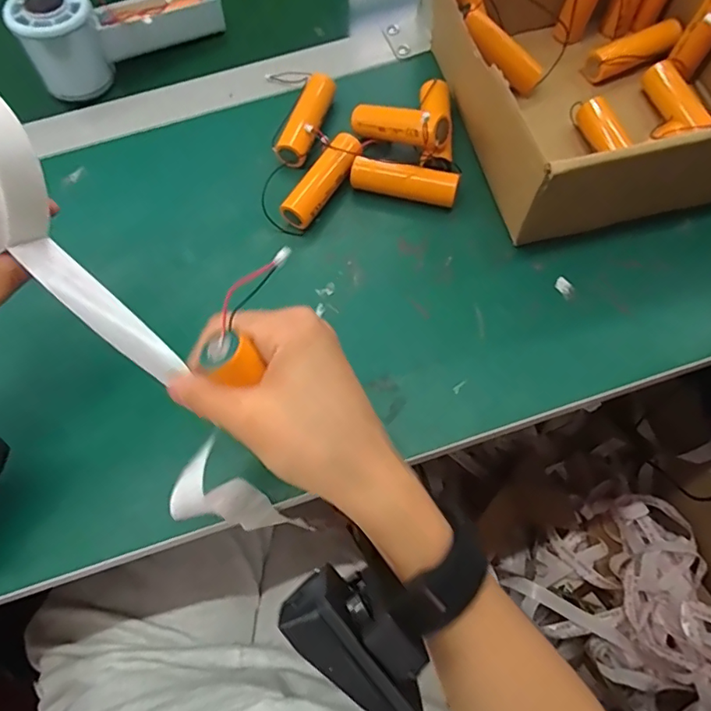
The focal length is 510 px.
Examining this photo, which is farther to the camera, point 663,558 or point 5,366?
point 663,558

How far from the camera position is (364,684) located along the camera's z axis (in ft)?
0.695

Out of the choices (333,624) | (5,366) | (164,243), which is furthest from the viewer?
(164,243)

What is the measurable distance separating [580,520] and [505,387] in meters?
0.546

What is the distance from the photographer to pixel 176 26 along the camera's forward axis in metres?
0.403

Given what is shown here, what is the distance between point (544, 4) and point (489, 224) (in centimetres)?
19.3

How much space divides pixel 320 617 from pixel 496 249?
0.805 ft

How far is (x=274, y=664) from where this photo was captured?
1.240ft

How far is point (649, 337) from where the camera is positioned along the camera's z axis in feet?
1.016

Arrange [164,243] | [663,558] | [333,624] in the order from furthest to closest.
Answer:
1. [663,558]
2. [164,243]
3. [333,624]

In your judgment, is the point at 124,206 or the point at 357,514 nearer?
the point at 357,514

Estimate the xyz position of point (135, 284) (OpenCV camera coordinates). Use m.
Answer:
(-0.156, -0.050, 0.361)

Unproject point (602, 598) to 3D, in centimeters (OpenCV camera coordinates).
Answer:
(35.1, 34.5, 72.7)

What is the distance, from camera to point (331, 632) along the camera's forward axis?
204 mm

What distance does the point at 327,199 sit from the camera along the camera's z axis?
34.9 cm

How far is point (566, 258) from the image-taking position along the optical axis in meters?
0.333

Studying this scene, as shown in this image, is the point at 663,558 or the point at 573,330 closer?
the point at 573,330

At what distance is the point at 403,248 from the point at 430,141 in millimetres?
69

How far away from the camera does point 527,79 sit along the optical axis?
1.224 feet

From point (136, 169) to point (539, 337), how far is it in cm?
31.4

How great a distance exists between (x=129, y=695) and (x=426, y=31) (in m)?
0.545

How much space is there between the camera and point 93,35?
388 millimetres

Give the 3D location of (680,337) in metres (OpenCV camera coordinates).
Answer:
(0.197, -0.011, 0.310)
